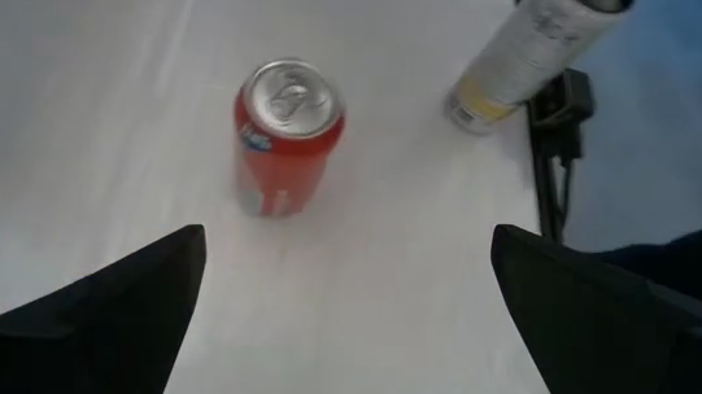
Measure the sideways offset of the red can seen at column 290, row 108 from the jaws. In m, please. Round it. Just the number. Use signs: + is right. -0.02
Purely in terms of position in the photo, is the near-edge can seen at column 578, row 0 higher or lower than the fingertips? higher
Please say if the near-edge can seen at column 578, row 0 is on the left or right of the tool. right
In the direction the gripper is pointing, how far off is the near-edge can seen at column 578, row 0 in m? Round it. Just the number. 0.18
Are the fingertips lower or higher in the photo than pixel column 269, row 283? higher
